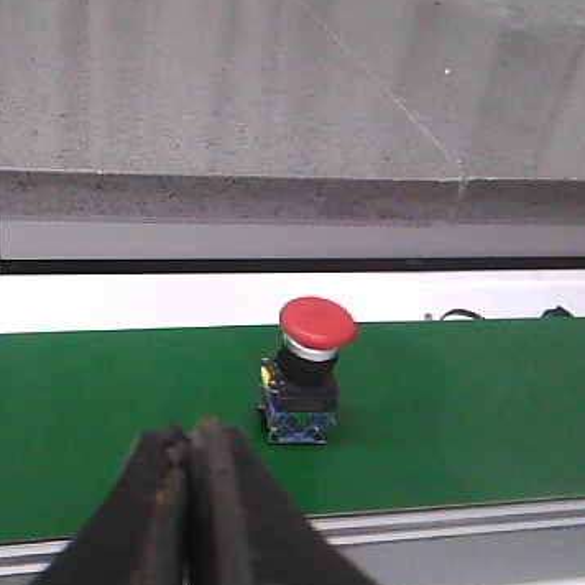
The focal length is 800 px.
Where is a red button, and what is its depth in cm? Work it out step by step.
Position in the image: (316, 324)
Edge pixels: (280, 322), (355, 322)
Apparent size = 355 - 280 = 75 px
Actual size ≈ 3.7 cm
Depth = focal length · actual size / apparent size = 800 · 3.7 / 75 = 39.5 cm
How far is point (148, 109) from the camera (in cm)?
70.7
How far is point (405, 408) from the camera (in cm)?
45.4
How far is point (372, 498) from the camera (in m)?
0.397
